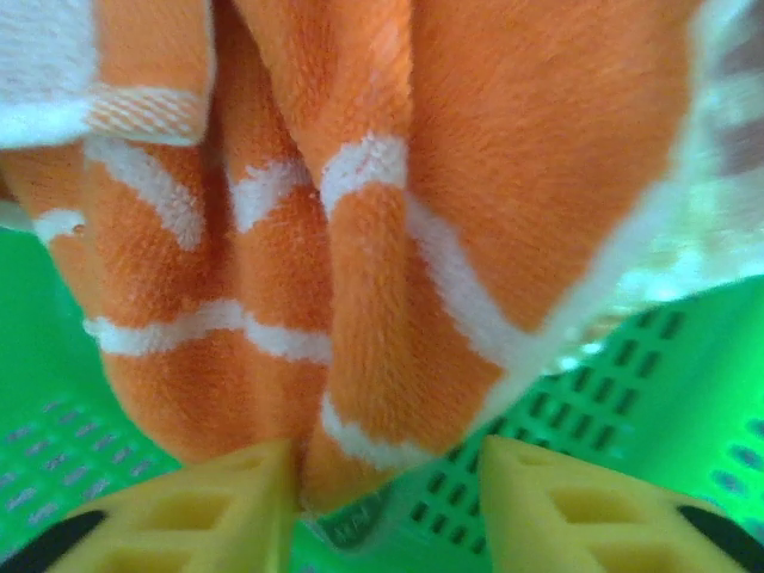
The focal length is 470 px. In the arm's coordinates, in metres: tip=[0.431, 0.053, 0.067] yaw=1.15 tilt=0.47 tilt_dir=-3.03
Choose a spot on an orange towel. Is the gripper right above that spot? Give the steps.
Orange towel: at (358, 179)
Going straight down, the gripper lands at: (388, 458)
Offset right in the picture ≈ 0.001 m
Offset up in the picture ≈ 0.051 m
Picture right, in the arm's axes = (cos(yaw), sin(yaw)) = (cos(1.15), sin(1.15)) = (0.408, 0.913)
Picture up, in the arm's axes = (-sin(yaw), cos(yaw)) = (-0.913, 0.408)
Move = offset right × picture right + offset up × picture up = 0.001 × (0.408, 0.913) + 0.051 × (-0.913, 0.408) = (-0.046, 0.022) m
Goal = tip + move = (0.431, 0.053) + (-0.046, 0.022) = (0.385, 0.075) m
Distance to move = √((-0.046)² + 0.022²) = 0.051 m
Lined up (within 0.02 m)? 0.051 ≥ 0.02, so no
